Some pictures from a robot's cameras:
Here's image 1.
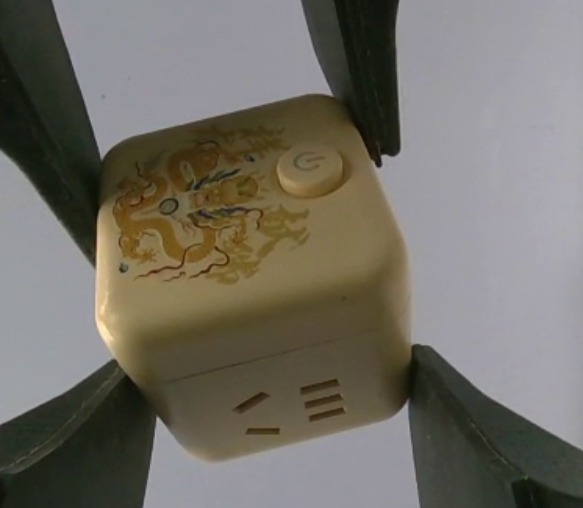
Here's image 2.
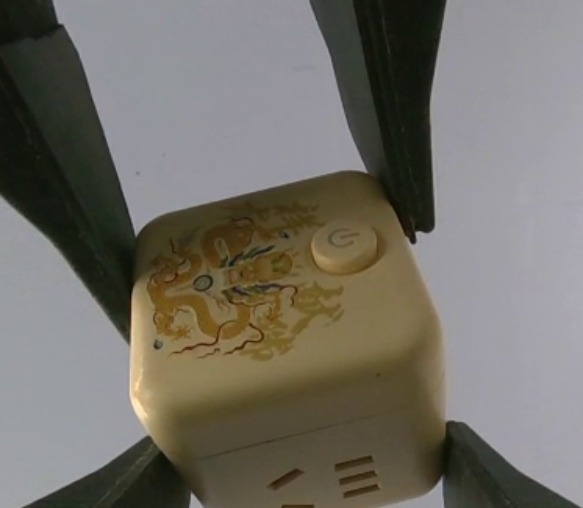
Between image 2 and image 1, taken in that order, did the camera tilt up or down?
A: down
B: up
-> A
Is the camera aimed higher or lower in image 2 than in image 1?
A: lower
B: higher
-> B
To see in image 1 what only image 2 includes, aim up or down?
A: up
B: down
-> A
